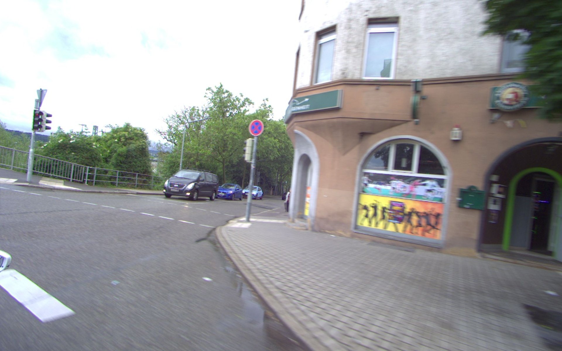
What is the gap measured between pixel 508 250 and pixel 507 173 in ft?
6.49

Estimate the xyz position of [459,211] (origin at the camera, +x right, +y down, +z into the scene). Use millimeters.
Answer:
(4474, 668, 7275)

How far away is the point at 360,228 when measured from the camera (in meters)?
8.73

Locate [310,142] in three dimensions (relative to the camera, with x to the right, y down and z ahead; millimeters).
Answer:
(919, -1287, 9517)

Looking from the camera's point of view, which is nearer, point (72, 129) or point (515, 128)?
point (515, 128)

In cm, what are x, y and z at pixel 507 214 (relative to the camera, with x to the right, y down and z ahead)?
(584, 77, 749)

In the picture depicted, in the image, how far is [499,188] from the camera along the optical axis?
282 inches

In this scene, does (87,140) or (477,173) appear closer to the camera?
(477,173)

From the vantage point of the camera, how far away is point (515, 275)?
5.71 metres

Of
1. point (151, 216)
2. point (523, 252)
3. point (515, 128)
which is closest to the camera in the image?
point (515, 128)

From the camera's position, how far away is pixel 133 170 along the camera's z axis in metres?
20.6

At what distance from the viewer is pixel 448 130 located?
24.4ft

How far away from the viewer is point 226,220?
1134 cm

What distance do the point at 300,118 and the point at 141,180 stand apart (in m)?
17.1

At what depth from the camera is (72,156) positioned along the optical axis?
53.9 feet

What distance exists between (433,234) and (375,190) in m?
1.90

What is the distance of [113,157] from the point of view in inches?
780

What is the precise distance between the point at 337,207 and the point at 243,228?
295cm

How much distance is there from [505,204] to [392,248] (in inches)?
124

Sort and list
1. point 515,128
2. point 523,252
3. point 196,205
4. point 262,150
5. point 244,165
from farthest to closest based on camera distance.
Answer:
point 244,165, point 262,150, point 196,205, point 523,252, point 515,128

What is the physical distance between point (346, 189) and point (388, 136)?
1.90 m

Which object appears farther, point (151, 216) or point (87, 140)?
point (87, 140)

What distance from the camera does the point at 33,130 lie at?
12246mm
